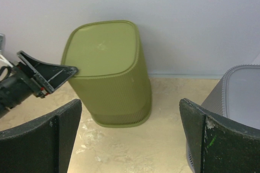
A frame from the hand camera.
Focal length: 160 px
Question: Need depth of the container at (130, 104) from the camera.
Answer: 475 millimeters.

